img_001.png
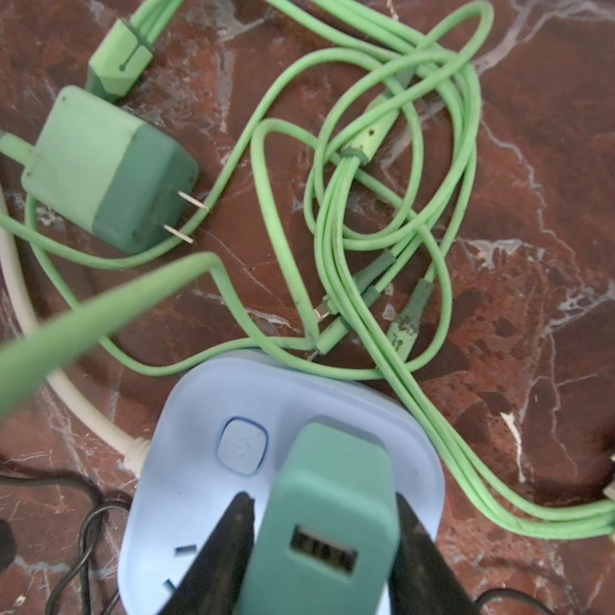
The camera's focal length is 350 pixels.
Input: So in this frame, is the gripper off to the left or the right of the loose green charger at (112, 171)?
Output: right
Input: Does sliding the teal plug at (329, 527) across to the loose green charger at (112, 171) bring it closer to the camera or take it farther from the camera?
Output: farther
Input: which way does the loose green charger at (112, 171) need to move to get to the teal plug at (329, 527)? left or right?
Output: right
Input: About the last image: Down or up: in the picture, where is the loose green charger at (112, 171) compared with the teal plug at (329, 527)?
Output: up
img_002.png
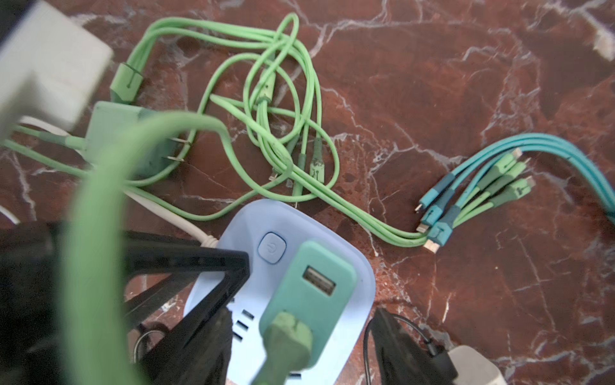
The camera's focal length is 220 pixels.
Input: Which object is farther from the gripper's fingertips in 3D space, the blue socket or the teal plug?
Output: blue socket
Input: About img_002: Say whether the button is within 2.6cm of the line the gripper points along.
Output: Yes
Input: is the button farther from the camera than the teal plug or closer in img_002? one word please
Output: farther
